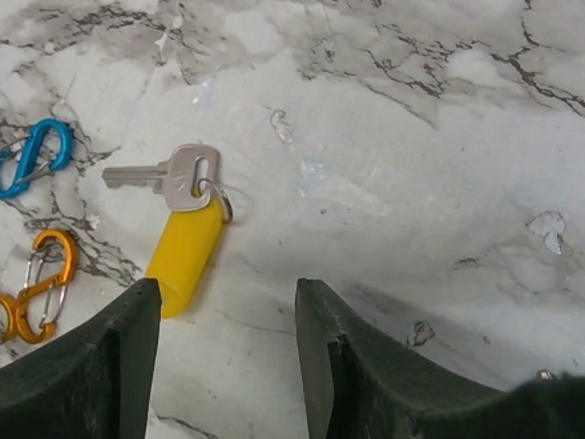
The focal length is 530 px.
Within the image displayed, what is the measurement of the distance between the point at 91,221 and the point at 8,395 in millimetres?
150

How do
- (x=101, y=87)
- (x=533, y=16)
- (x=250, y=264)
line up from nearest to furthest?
1. (x=533, y=16)
2. (x=250, y=264)
3. (x=101, y=87)

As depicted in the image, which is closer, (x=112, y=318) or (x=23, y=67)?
(x=112, y=318)

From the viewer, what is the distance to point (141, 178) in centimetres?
19.7

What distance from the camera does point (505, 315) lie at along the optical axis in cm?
14.9

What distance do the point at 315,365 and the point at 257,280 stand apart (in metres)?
0.068

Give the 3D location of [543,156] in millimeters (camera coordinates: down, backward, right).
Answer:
(-17, -147, 68)

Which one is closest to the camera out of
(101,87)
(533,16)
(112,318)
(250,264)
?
(112,318)

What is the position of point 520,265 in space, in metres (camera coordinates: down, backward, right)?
(0.013, -0.148, 0.062)

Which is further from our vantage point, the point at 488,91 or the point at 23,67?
the point at 23,67

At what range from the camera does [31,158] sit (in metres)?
0.216

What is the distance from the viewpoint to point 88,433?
0.078 meters

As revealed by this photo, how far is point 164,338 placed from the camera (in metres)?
0.192

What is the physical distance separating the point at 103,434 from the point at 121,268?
4.79 inches

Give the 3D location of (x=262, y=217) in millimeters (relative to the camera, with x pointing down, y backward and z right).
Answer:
(-1, -178, -10)

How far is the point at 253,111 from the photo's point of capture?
0.180 m

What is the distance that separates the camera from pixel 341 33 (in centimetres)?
16.9

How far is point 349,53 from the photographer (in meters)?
0.168

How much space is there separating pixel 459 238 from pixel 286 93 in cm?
7.2

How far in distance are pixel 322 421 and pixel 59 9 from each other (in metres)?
0.202

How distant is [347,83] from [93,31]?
0.112 meters

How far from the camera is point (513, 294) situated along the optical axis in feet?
0.487

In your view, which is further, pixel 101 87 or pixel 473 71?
pixel 101 87
